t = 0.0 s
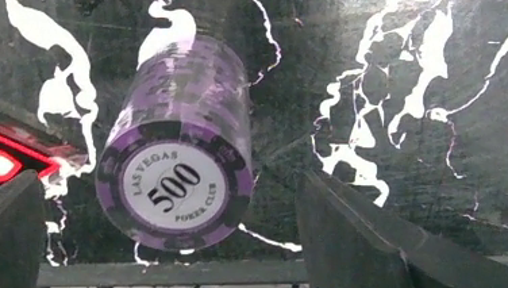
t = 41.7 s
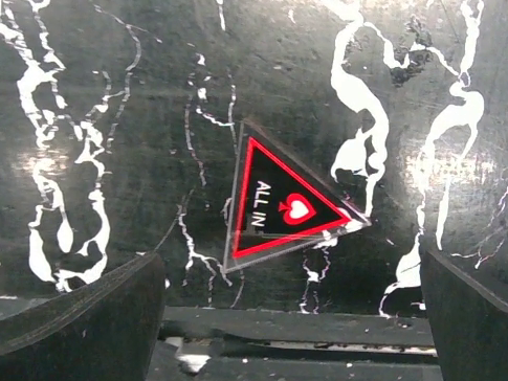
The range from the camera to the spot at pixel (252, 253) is 207mm.
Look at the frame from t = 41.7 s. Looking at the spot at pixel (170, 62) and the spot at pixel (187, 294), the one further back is the spot at pixel (187, 294).
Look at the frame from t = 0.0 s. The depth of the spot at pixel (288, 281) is 253mm.
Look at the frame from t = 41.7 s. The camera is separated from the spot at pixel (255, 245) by 205mm.
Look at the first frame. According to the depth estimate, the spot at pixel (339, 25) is 196mm from the camera.
